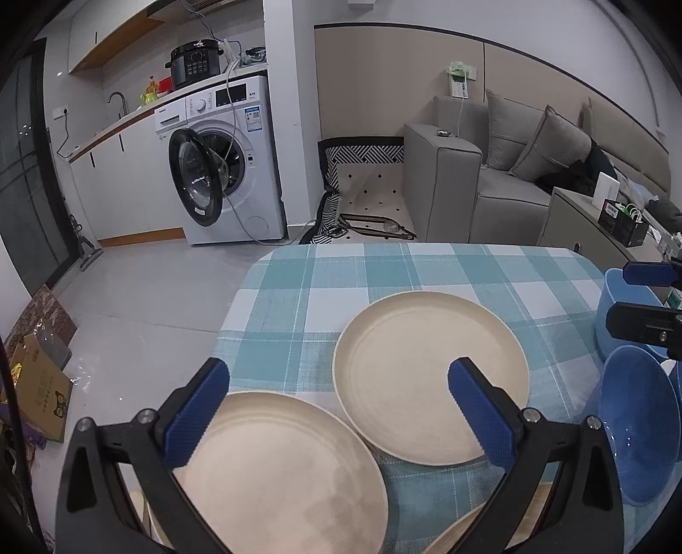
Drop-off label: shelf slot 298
Depth of the washing machine at [230, 162] from the viewer? A rough figure will do. Answer: 105 centimetres
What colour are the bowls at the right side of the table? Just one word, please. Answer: Blue
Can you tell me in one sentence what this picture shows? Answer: A gripper with blue-padded fingers is held over a table set with beige plates, in a home with a kitchen area and a sofa behind it.
Can you see whether the teal checked tablecloth at [341, 281] or pixel [151, 281] is farther from the camera? Answer: pixel [151, 281]
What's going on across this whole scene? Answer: In the foreground, dark gripper fingers reach over a table with a checked cover, round plates and some bowls at the right. Behind it, a front-loading washing machine with its door open sits under a kitchen counter on the left, and a sofa with cushions stands on the right. A cardboard box rests on the floor at the left edge.
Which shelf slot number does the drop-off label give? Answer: The label gives shelf slot 298.
